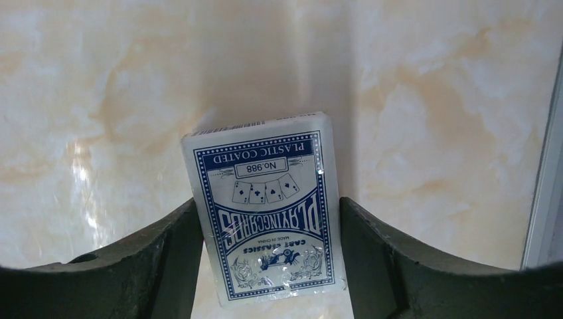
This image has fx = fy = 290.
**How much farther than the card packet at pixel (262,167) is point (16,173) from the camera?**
By about 23 mm.

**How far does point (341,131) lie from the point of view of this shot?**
Roughly 144 mm.

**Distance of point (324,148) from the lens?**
Roughly 121 mm from the viewpoint.

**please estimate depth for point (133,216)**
Looks like 151 mm.

